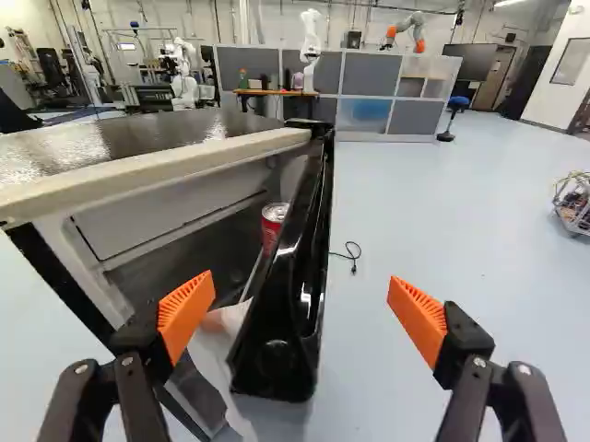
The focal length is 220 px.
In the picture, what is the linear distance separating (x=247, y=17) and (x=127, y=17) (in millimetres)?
5098

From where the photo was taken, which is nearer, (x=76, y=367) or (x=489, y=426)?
(x=76, y=367)

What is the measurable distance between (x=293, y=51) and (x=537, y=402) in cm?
365.3

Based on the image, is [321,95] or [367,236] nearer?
[367,236]

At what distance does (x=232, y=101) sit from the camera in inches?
120.64

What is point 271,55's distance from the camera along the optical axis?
2827 millimetres

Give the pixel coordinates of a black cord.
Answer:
(352,253)

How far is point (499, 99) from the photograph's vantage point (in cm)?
707.3

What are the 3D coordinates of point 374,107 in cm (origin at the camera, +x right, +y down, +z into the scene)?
(107.2, -185.7, 332.6)

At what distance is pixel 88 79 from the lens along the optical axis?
5.73m

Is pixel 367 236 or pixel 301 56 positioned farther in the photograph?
pixel 301 56

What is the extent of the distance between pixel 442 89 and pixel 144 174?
4.27 m

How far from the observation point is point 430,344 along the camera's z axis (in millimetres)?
125

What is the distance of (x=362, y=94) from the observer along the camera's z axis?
3.21 meters

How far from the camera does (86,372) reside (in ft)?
0.31

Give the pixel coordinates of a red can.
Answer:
(273, 223)

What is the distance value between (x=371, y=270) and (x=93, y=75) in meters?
8.83

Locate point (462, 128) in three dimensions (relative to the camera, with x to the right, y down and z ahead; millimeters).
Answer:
(3603, -2306, 4962)

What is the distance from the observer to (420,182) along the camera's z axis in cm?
229.6
